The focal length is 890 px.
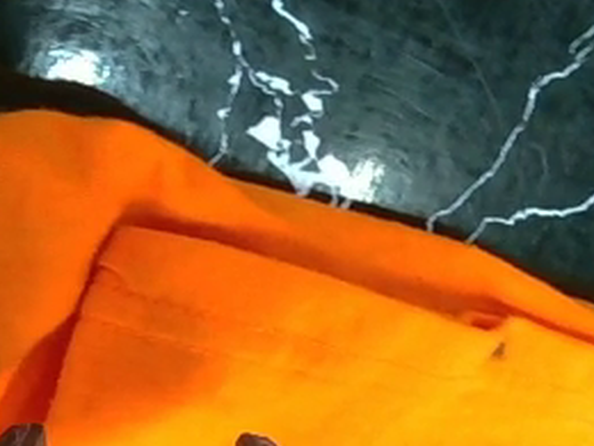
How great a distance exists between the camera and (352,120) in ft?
0.607

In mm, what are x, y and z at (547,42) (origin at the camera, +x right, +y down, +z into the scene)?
(50, -36, 198)

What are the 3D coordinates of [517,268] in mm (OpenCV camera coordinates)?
(48, 11, 207)

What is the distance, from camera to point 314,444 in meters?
0.189

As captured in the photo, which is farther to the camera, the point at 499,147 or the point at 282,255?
the point at 499,147

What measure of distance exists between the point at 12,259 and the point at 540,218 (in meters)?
0.127

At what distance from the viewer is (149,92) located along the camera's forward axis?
16.5 cm

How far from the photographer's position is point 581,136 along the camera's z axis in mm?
212

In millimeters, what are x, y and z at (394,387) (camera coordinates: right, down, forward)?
(20, 35, 190)

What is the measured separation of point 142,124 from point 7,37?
0.029 m

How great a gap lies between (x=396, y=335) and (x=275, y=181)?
0.039 meters

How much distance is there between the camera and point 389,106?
0.616ft

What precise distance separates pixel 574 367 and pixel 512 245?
0.105 feet

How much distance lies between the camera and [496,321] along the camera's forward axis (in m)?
0.201

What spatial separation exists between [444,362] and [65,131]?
0.096 meters

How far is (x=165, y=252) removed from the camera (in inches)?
6.16

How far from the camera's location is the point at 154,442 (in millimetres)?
166

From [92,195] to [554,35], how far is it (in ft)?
0.346

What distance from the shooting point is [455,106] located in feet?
0.639
